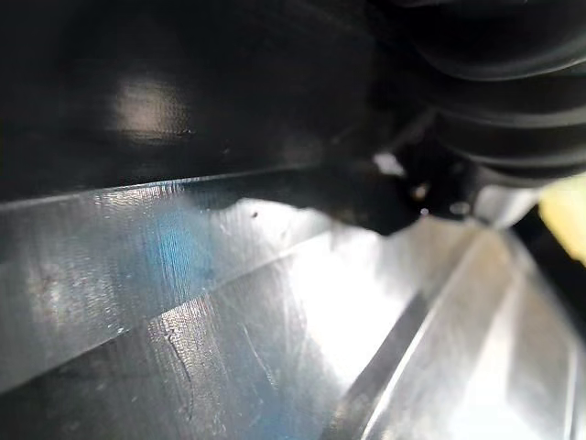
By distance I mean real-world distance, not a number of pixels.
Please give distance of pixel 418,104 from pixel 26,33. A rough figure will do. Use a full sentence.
The vector from pixel 418,104 to pixel 26,33 has a length of 9 cm.
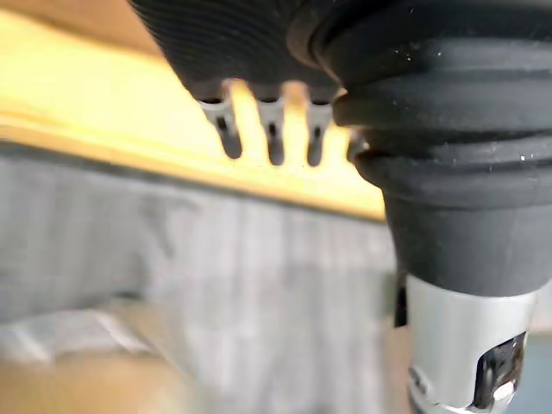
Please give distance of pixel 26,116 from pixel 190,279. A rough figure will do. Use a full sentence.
The vector from pixel 26,116 to pixel 190,279 has a length of 33 cm.
